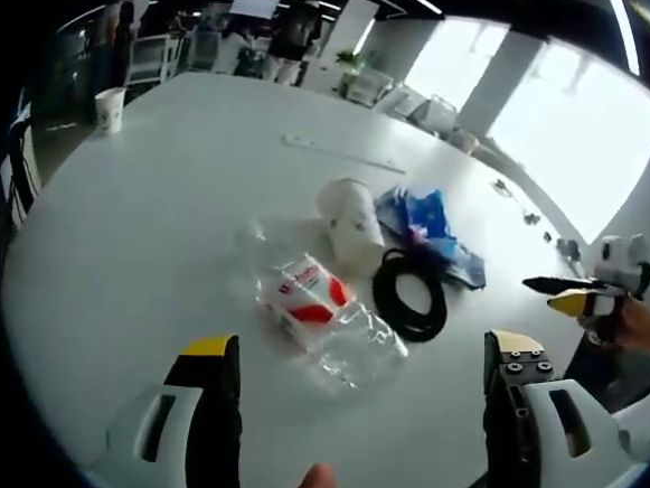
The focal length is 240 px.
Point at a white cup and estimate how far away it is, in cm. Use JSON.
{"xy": [346, 202], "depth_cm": 25.2}
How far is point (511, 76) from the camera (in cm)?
184.5
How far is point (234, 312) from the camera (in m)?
0.177
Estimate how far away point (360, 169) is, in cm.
46.5
